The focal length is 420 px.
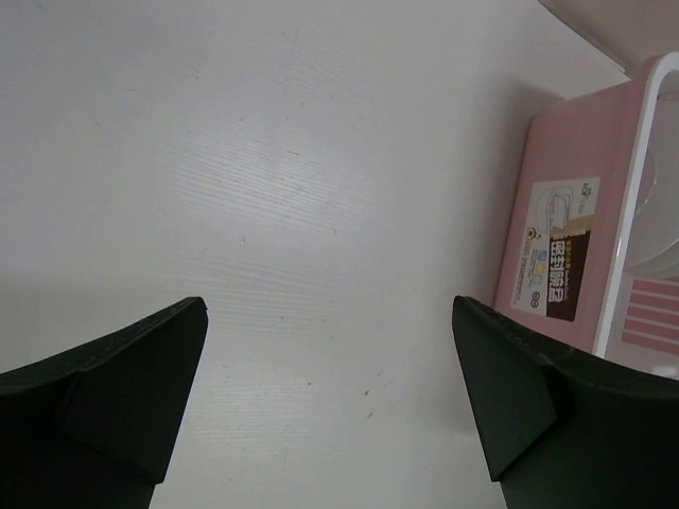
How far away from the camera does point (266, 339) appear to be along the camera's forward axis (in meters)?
0.370

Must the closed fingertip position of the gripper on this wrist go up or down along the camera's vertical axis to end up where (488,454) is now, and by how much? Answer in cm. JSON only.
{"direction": "down", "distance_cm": 3.8}

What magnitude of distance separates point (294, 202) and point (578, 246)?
291 millimetres

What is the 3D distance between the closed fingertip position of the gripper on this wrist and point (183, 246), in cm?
21.3

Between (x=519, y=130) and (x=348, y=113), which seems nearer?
(x=348, y=113)

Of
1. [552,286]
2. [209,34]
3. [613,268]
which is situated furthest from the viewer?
[552,286]

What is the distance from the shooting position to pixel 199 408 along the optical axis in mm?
347

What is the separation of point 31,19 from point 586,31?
619 mm

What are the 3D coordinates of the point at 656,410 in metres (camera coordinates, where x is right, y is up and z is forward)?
(0.041, -0.020, 0.053)

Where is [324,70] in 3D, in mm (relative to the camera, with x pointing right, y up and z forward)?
(-16, 169, 368)

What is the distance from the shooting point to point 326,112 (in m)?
0.374

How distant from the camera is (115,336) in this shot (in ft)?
0.341

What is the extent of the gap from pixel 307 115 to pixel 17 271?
9.75 inches

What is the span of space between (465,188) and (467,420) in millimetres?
287

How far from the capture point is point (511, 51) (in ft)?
1.584

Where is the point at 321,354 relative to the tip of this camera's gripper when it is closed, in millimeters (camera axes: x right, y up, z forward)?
(-14, -75, 251)

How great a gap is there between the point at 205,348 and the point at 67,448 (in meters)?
0.277

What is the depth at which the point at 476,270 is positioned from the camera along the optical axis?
49.6 cm

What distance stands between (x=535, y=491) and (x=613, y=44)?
2.253ft

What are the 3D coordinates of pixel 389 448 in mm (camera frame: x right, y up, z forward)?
(52, -208, 459)

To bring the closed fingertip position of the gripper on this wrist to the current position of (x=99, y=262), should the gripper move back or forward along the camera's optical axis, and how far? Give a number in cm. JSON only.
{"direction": "forward", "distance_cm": 14.8}

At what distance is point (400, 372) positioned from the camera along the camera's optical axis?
45.3 cm

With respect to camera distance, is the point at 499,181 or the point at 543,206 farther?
the point at 499,181

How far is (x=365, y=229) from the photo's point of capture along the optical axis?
409 mm

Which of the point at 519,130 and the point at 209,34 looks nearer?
the point at 209,34

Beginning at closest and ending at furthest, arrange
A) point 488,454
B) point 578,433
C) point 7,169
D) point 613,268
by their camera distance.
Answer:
point 578,433 < point 488,454 < point 7,169 < point 613,268

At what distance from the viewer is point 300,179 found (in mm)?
369
